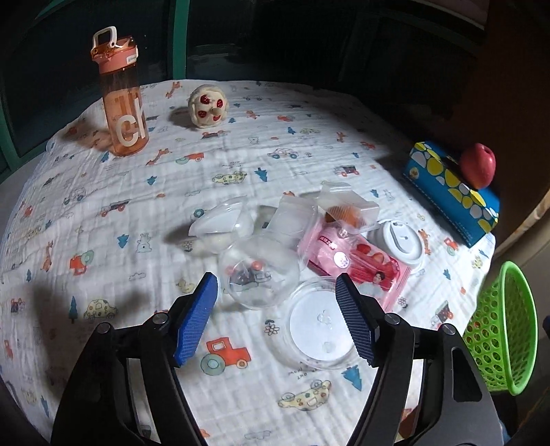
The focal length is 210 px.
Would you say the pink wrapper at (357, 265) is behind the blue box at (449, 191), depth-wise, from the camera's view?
no
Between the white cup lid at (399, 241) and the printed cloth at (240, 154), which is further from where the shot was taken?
the printed cloth
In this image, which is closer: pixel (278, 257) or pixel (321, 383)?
pixel (321, 383)
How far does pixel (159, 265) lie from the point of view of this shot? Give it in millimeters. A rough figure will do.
approximately 197 millimetres
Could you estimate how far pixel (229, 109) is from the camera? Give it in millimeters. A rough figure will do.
approximately 442 millimetres
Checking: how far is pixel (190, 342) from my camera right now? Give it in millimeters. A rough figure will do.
approximately 73 millimetres
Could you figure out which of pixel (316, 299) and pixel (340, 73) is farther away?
pixel (340, 73)
